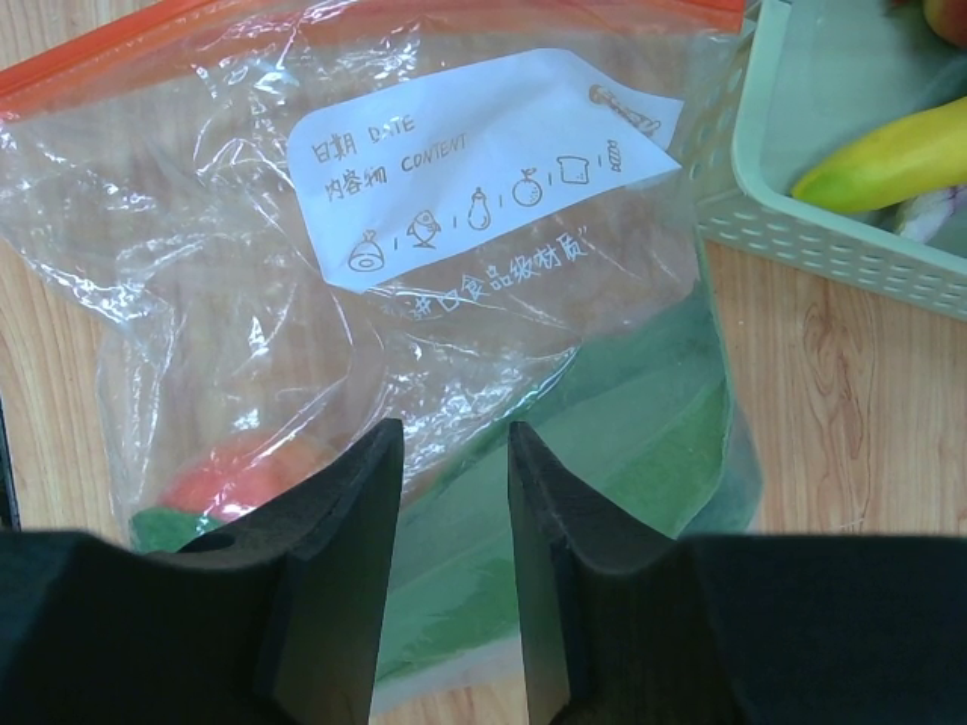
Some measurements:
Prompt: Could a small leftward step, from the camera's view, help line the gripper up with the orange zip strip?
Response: yes

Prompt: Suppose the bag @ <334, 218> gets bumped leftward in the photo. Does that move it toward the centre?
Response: no

